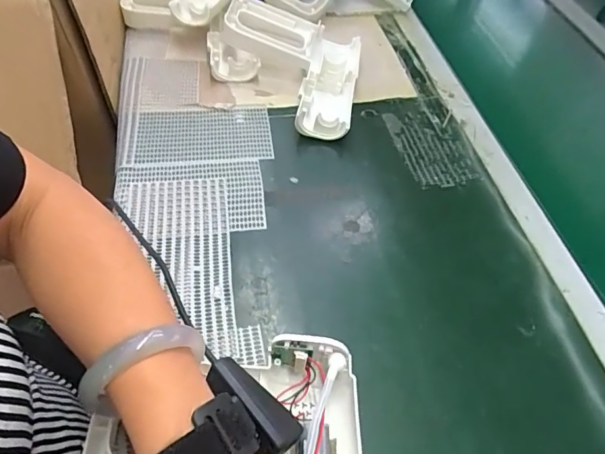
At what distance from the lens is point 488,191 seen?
0.486m

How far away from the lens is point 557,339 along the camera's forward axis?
1.285 feet

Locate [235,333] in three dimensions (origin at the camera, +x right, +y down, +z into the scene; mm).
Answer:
(-56, 89, 378)

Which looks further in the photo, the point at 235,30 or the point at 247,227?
the point at 235,30

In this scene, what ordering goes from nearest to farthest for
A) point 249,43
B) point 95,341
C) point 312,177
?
point 95,341 < point 312,177 < point 249,43

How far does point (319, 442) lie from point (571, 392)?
0.218 meters

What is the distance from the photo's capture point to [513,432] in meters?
0.345

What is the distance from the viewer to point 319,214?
1.543ft

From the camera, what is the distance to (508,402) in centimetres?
35.9

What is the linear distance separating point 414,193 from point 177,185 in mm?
256

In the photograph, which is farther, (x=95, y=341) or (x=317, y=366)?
(x=317, y=366)

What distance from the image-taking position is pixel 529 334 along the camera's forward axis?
1.301 feet

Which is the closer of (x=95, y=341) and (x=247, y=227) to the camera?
(x=95, y=341)

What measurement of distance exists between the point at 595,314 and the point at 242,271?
0.328 m

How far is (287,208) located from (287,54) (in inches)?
8.76

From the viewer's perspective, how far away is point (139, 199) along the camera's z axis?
1.504 feet

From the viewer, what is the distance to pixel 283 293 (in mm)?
402

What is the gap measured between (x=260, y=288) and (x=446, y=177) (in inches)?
9.80

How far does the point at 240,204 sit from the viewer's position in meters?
0.468

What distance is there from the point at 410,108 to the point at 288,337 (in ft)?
1.250

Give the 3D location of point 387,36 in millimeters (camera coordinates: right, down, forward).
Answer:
(139, -312, 735)

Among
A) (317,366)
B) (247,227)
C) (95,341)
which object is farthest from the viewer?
(247,227)

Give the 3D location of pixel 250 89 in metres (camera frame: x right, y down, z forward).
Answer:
(-0.068, -0.180, 0.587)
